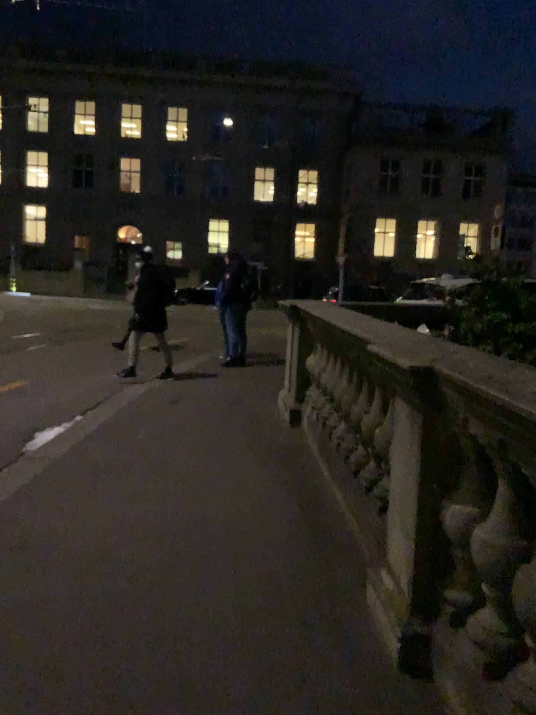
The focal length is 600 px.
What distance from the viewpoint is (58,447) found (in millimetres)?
4445

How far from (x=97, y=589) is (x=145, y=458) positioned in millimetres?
1735

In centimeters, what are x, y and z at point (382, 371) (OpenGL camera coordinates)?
(48, -9, -250)

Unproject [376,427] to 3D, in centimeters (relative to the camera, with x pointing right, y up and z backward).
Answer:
(58, -41, -313)

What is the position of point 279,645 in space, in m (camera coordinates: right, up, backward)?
(0.04, -1.05, -2.14)

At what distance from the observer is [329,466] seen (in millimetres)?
3914

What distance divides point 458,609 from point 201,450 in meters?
2.72

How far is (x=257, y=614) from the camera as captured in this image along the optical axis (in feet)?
7.62

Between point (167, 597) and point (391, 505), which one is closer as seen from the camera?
point (391, 505)

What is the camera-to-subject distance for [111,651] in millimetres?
2084

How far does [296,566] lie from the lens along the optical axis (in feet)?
8.89

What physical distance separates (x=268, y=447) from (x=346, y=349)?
4.15ft

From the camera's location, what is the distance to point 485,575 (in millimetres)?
1710

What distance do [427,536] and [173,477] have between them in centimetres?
210

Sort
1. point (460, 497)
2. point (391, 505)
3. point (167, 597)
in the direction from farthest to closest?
point (167, 597), point (391, 505), point (460, 497)

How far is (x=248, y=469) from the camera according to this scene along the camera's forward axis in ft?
13.2

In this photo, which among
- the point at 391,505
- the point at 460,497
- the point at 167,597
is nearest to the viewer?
the point at 460,497

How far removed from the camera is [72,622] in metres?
2.24

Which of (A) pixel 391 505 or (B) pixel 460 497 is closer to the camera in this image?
(B) pixel 460 497

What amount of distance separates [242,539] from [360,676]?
1.08 meters

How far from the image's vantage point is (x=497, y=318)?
150 inches

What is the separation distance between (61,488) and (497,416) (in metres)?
2.79
